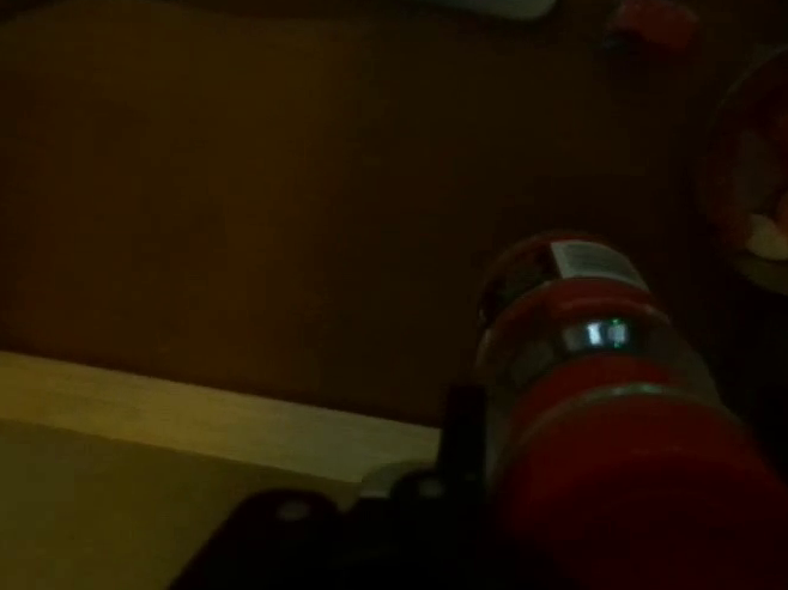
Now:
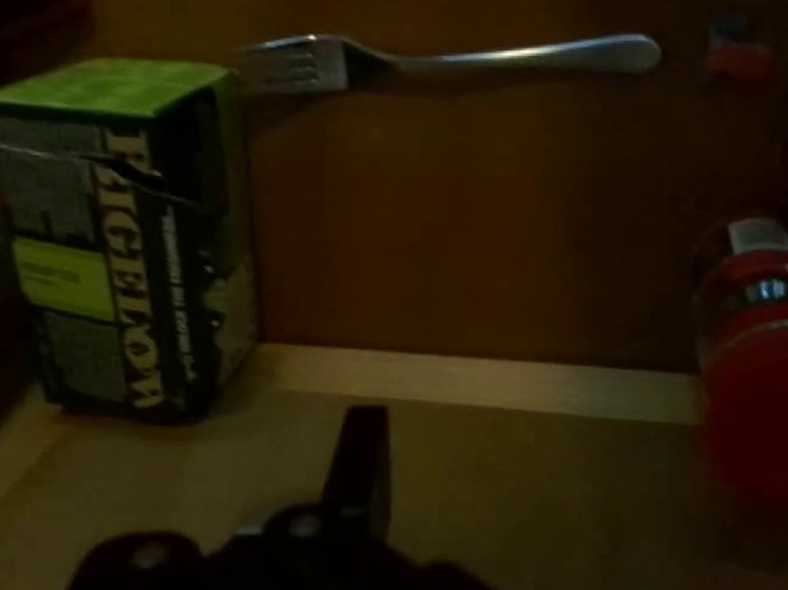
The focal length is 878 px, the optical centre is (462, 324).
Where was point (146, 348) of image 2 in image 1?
out of view
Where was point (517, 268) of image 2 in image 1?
[329, 277]
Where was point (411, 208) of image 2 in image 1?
[187, 172]
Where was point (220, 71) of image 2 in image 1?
out of view
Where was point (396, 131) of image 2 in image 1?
[177, 56]
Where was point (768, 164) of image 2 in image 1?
[678, 175]
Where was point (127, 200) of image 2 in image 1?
out of view
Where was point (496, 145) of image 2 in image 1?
[316, 97]
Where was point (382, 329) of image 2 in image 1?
[130, 342]
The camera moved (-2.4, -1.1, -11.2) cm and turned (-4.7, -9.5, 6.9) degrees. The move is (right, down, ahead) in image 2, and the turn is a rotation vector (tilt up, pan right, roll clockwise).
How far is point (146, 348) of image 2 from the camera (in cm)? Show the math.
Match in image 1: out of view, so can't triangulate
Estimated depth ≈ 35.0 cm
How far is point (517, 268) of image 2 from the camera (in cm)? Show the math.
Match in image 1: (329, 277)
Lens distortion: small
Without the rotation = (329, 277) rotated by (4.7, 9.5, -6.9) degrees = (466, 213)
Shift in y = 213 − 268 = -55 px
Pixels from centre = 213 − 324 = -111 px
Depth = (focal length × move down − pixels from centre × move ahead) ÷ shift = (878 × (-1.1) − (-111) × (-11.2)) ÷ (-55) = (-965.8 − 1243.2) ÷ (-55) = -2209 ÷ (-55) = 40.2 cm
